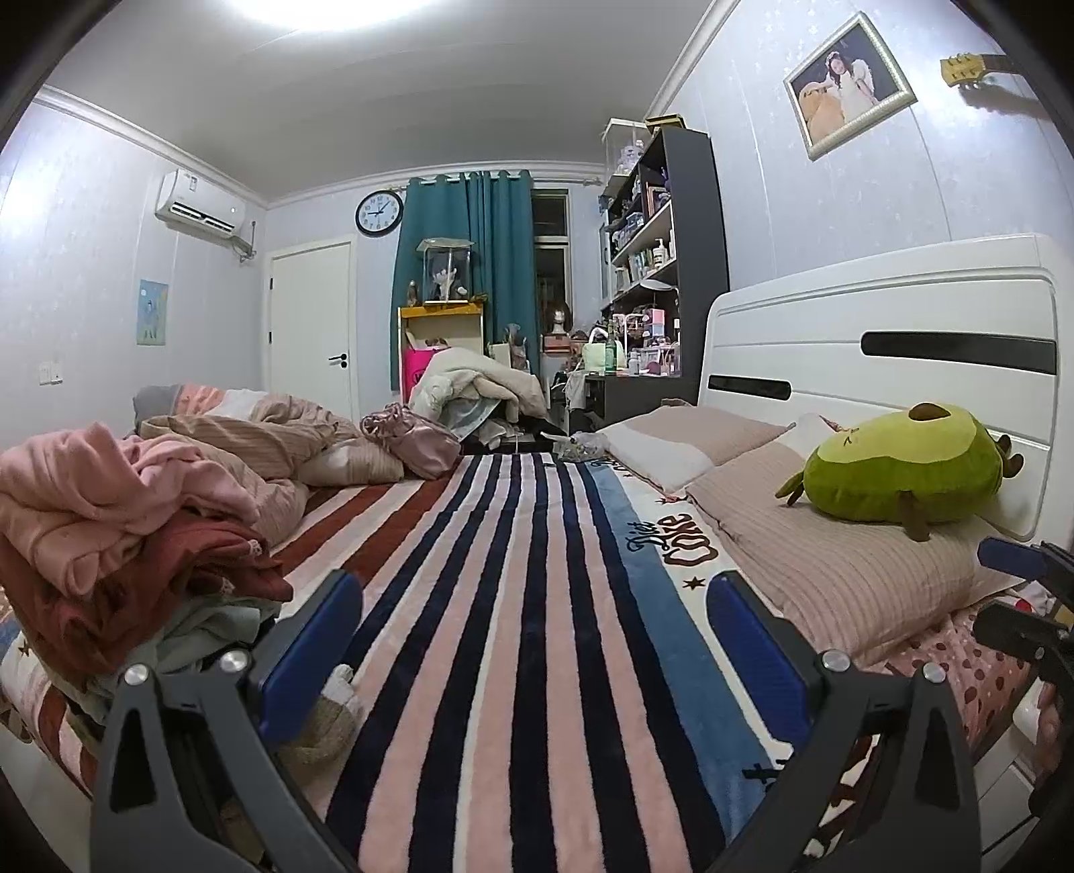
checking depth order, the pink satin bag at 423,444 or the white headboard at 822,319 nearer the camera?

white headboard

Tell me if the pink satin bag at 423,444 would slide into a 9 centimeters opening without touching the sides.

No.

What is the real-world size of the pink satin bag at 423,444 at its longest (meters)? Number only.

0.272

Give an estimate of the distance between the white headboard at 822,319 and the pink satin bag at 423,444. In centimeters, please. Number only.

116.0

